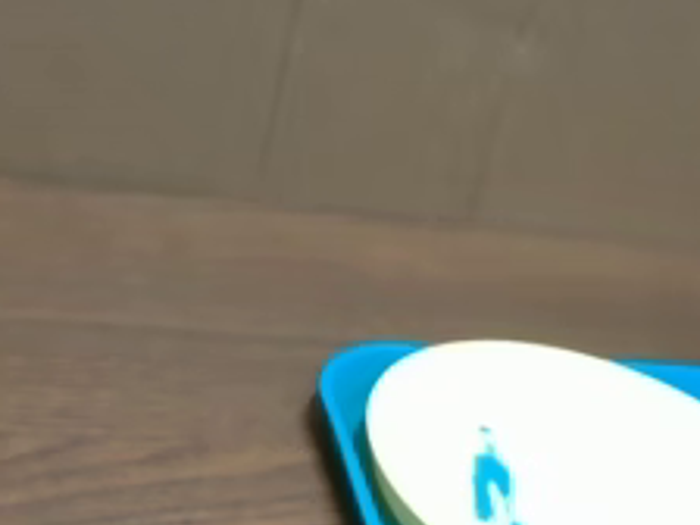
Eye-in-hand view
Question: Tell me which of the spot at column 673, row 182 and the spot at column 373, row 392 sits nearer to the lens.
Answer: the spot at column 373, row 392

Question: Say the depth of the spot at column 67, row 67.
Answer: ~57.3 cm

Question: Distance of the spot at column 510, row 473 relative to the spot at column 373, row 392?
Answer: ~6.5 cm

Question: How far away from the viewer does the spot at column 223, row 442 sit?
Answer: ~40.7 cm

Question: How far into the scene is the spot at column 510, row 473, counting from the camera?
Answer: ~42.5 cm

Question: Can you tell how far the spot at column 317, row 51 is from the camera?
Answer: ~60.8 cm

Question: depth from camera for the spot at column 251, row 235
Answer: ~58.9 cm

